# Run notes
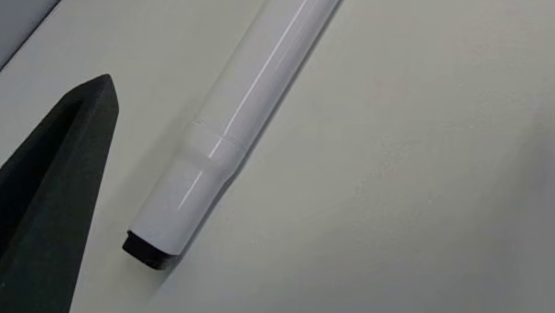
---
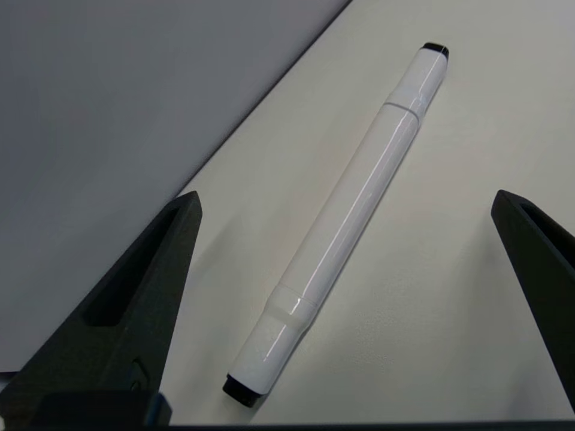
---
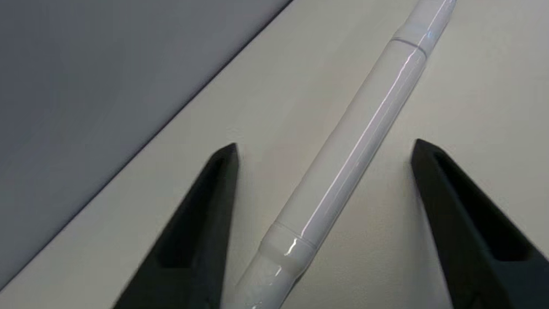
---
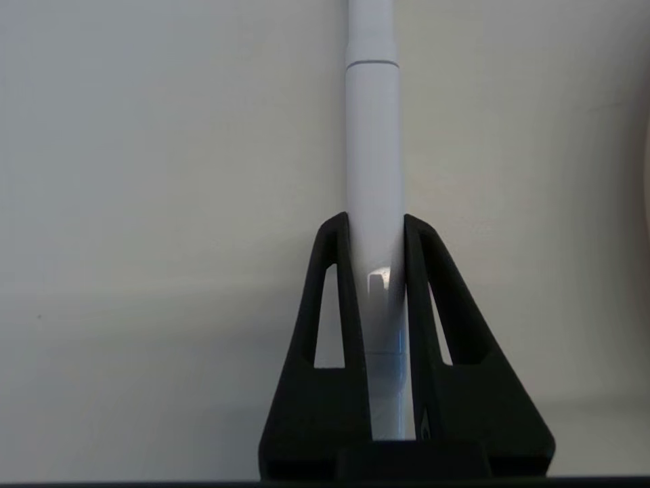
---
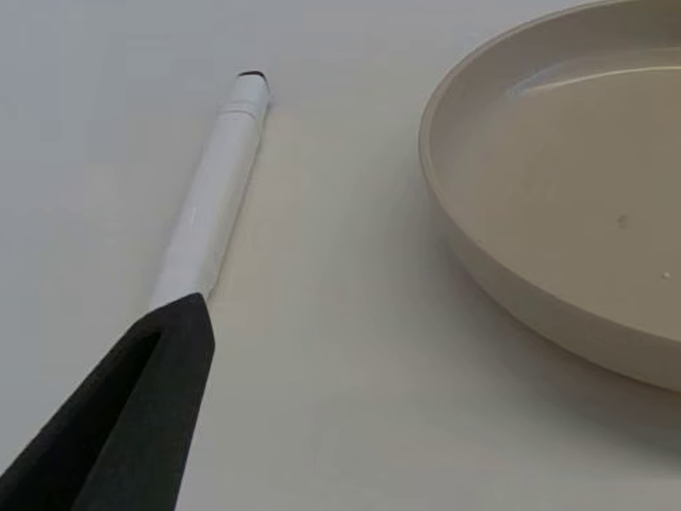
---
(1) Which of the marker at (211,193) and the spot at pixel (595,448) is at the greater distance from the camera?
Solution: the marker at (211,193)
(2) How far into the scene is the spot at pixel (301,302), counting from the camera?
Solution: 277 millimeters
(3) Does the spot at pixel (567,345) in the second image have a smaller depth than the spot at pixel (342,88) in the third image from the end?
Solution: yep
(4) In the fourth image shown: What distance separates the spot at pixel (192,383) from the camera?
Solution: 131 millimeters
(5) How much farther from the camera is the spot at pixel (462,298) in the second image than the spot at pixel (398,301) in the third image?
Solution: 23 millimeters
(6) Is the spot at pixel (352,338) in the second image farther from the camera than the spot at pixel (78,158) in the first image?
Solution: yep
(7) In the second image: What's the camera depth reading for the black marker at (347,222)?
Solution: 138 millimeters
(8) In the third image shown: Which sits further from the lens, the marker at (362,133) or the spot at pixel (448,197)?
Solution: the marker at (362,133)
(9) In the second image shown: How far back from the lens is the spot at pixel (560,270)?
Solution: 81 millimeters
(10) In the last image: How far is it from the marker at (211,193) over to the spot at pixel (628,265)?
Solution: 144 millimeters
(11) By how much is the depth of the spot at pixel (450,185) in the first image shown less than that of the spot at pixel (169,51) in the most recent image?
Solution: 276 millimeters
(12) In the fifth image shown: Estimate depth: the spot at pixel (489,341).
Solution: 251 millimeters
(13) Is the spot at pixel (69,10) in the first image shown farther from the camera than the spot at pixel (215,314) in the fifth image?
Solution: nope
